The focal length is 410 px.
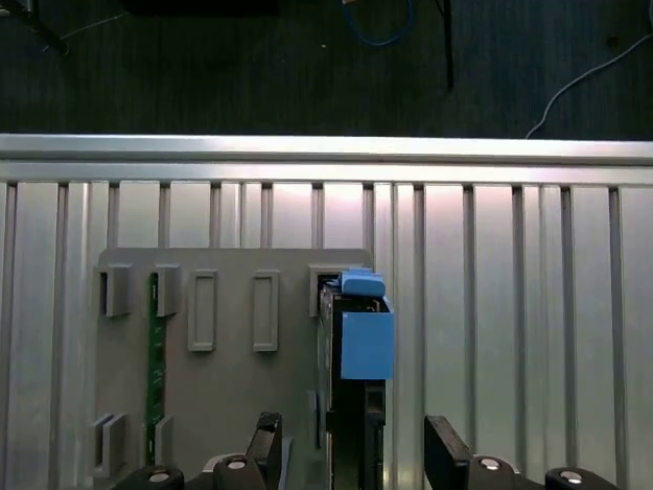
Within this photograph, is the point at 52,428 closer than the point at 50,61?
Yes

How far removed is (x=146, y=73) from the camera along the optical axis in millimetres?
1141

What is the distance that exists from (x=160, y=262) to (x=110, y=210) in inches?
2.39

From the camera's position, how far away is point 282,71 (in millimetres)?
1154

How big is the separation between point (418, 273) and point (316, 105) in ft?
3.030

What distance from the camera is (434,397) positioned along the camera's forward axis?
31.8cm

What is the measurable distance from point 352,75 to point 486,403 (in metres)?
1.033

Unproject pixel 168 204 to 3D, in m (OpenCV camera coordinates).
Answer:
(-0.123, -0.032, 0.322)

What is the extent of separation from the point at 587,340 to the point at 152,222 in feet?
1.160

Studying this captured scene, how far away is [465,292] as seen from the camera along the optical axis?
0.325 metres

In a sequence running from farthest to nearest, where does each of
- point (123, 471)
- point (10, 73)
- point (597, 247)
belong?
point (10, 73) → point (597, 247) → point (123, 471)

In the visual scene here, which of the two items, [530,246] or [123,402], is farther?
[530,246]

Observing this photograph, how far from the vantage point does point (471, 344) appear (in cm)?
32.3

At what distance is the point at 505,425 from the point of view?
12.51 inches

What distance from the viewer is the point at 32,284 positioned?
311 mm

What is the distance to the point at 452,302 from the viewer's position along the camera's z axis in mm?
322

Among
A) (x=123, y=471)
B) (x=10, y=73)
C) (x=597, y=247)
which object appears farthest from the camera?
(x=10, y=73)

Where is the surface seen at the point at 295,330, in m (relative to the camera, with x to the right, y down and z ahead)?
(-0.023, 0.064, 0.309)

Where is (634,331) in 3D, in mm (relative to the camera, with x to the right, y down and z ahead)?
(245, 69, 324)

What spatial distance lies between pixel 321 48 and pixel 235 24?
0.249m

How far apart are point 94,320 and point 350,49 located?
1.079m

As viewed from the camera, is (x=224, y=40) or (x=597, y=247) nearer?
(x=597, y=247)

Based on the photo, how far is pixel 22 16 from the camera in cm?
99.2
